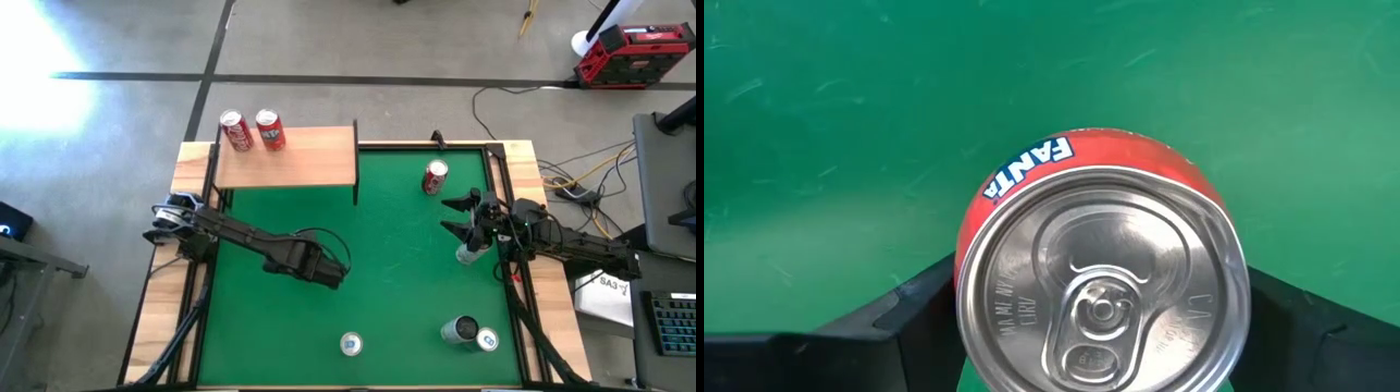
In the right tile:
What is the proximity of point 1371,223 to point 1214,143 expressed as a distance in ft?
0.32

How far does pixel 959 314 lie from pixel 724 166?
0.707 feet

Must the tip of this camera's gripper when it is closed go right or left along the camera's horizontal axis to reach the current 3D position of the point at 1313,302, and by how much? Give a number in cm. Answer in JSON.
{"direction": "right", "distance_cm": 4.1}

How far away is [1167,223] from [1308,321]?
1.18 inches

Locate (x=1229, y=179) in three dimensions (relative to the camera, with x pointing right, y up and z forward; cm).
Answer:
(9.5, 1.1, 19.1)

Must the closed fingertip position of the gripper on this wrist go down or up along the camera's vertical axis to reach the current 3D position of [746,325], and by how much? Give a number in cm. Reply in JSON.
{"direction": "down", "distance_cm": 5.7}

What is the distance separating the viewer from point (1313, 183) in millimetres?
190

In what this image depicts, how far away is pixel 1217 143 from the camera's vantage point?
0.618 ft

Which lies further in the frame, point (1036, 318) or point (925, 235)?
point (925, 235)

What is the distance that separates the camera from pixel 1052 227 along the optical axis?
0.223 feet

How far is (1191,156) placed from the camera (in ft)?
0.62

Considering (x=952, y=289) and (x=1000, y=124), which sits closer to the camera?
(x=952, y=289)

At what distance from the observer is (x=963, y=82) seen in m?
0.19

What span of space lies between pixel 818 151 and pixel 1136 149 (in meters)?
0.19

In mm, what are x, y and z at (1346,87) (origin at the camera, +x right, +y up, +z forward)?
(153, 59, 182)

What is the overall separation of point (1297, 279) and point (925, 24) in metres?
0.25

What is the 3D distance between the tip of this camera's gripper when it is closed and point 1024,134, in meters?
0.10

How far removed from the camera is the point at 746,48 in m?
0.19

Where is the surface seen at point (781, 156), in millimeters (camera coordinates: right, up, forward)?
(-154, 24, 195)

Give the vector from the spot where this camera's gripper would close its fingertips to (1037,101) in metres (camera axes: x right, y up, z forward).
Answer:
(-0.020, 0.071, 0.077)

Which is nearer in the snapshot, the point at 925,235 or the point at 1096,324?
the point at 1096,324

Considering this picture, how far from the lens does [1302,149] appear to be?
0.19 meters

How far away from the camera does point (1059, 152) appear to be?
72mm

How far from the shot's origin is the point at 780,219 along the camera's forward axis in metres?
0.20

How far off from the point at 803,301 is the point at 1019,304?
204mm
